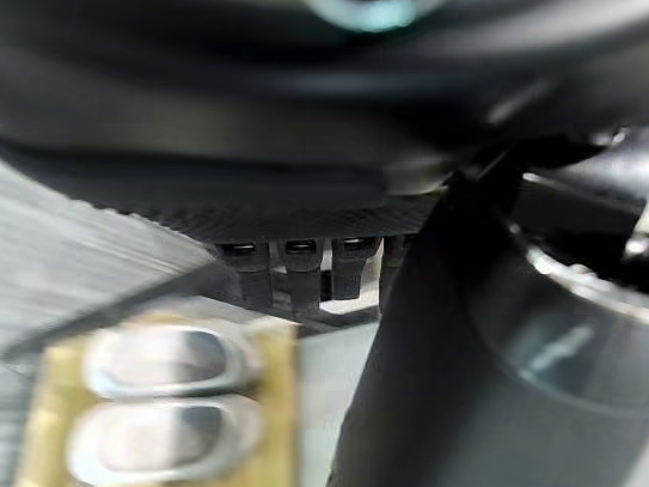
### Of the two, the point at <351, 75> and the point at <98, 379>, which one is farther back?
point at <98, 379>

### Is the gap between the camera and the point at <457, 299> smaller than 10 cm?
Yes

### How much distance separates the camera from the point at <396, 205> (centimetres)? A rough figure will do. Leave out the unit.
7

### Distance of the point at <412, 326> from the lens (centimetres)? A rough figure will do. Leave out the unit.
6

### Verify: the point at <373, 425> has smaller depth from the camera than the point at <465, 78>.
No

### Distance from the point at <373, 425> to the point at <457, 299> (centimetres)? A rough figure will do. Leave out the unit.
3

